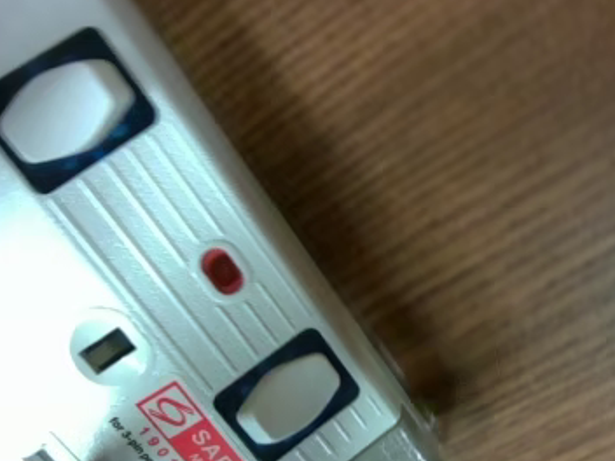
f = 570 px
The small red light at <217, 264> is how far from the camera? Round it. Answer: 9 cm
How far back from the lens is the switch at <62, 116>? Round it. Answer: 8 cm
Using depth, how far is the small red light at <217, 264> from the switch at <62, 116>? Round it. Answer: 3 cm
